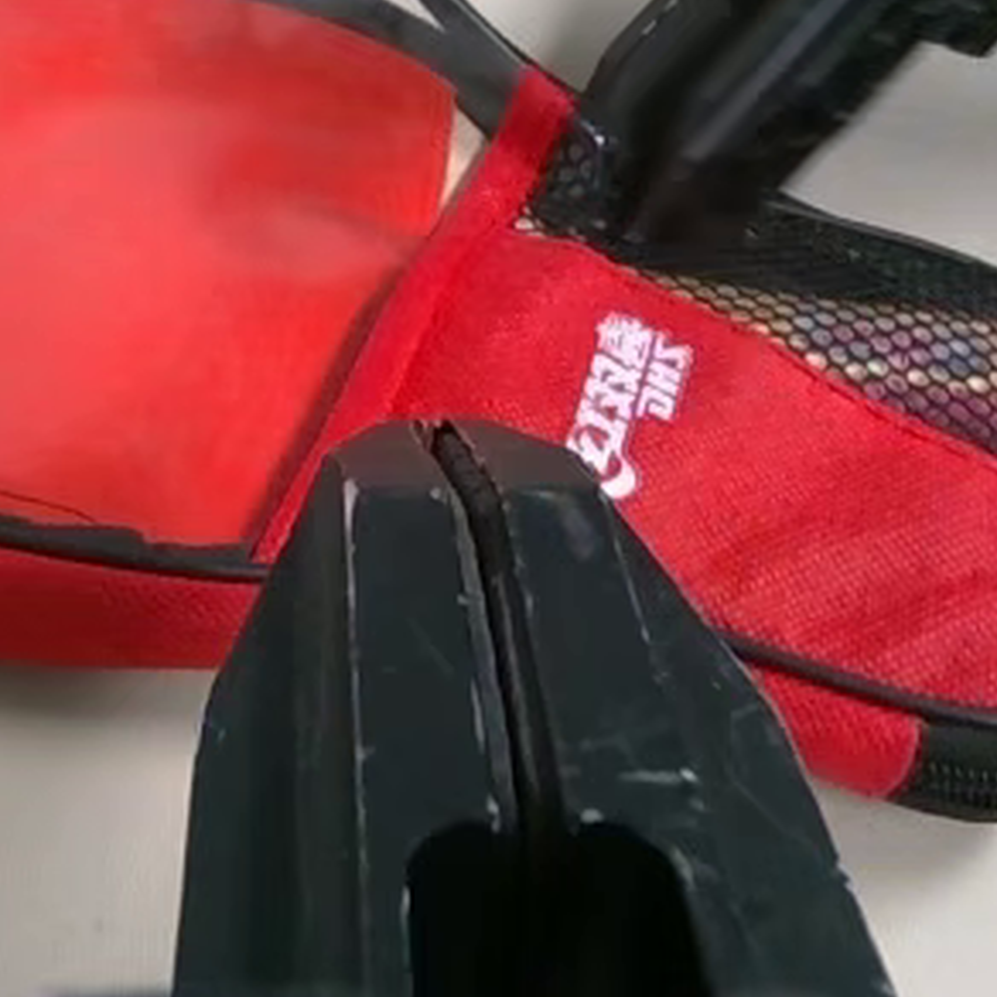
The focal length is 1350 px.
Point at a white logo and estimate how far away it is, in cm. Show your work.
Pixel: (636, 377)
Opposite edges: (583, 394), (667, 422)
Size in the image = sqrt((667 - 583)^2 + (422 - 394)^2) = 89 px
Physical size: about 1.3 cm
Distance from the camera = focal length * physical size / size in the image = 1350 * 1.3 / 89 = 19.7 cm
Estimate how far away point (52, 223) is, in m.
0.210
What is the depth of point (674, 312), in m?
0.211
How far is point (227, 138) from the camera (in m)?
0.229
